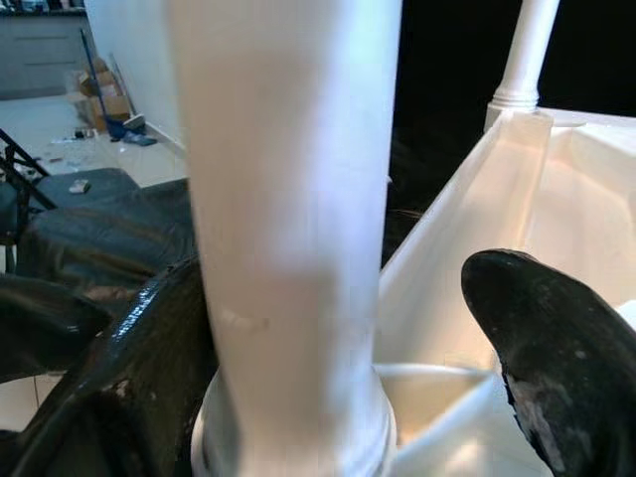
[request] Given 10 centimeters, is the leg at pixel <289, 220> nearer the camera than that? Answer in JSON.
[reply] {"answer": true}
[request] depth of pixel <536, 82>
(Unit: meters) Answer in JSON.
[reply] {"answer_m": 0.429}
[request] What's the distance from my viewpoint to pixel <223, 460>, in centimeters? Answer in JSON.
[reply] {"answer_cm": 7.9}
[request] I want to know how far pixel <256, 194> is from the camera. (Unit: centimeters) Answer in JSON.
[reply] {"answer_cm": 6.1}
